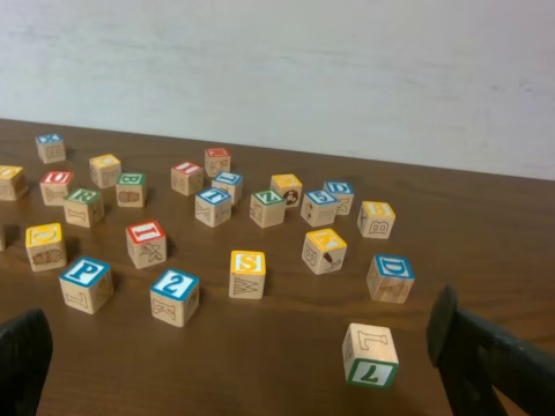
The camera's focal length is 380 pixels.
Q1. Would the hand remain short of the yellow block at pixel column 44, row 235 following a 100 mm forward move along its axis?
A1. Yes

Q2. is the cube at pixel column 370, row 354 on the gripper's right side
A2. Yes

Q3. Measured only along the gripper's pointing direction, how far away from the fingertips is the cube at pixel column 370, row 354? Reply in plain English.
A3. To be level with the cube at pixel column 370, row 354, the gripper must still advance 4.7 in.

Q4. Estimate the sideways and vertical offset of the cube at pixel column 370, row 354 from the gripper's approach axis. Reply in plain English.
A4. Aligning the claw with the cube at pixel column 370, row 354 in gripper coordinates takes 3.6 in to the right and 5.0 in down.

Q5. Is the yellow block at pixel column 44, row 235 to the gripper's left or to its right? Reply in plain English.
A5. From the hand's current position, the yellow block at pixel column 44, row 235 is to the left.

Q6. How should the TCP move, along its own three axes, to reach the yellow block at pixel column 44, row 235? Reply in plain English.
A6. Using the gripper's own axes, the move from the fingertips to the yellow block at pixel column 44, row 235 is 6.9 in to the left, 3.7 in down and 8.8 in forward.

